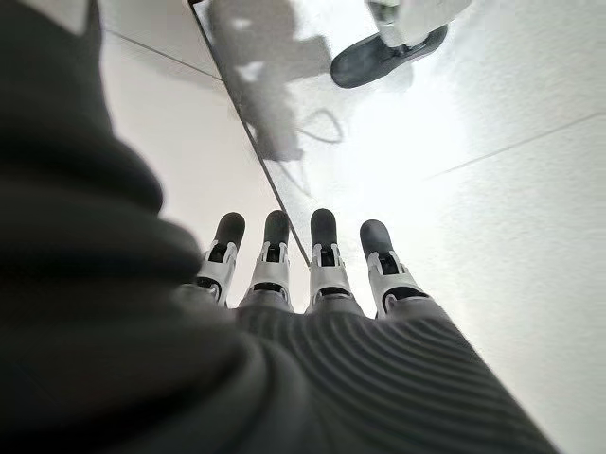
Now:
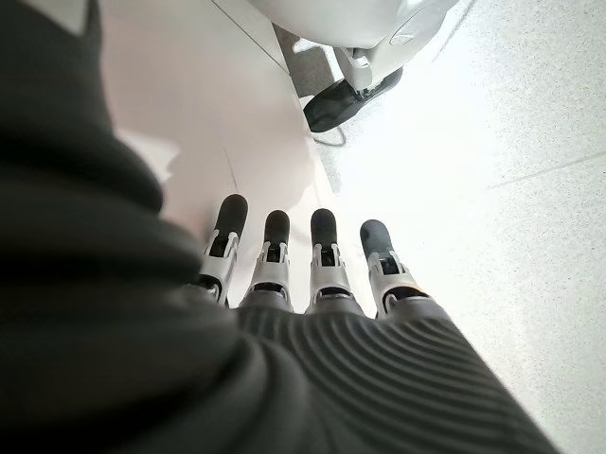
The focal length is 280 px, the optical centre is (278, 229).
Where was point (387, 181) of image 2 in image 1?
[332, 176]
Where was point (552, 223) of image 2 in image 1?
[484, 210]
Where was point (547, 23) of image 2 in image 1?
[471, 17]
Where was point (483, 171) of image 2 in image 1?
[418, 164]
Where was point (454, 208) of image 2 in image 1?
[394, 200]
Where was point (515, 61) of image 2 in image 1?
[442, 57]
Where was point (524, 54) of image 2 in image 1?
[449, 49]
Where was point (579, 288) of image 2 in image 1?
[515, 271]
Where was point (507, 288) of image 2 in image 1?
[448, 274]
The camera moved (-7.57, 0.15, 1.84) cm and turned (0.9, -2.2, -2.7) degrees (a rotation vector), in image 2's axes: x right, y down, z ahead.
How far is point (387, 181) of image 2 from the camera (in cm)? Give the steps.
Match in image 1: (332, 176)
Lens distortion: small
Corrected for the turn = (332, 176) rotated by (-0.9, 2.2, 2.7) degrees = (345, 183)
Parallax in x = 345 - 387 = -42 px
Pixels from centre = 345 - 278 = 67 px
Depth = (focal length × move right - pixels from centre × move ahead) / parallax = (280 × (-7.57) - 67 × 1.84) / (-42) = (-2119.6 - 123.28) / (-42) = -2242.88 / (-42) = 53.4 cm
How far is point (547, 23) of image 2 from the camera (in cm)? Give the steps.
Match in image 1: (471, 17)
Lens distortion: too large to triangulate
Depth ≈ 41.7 cm
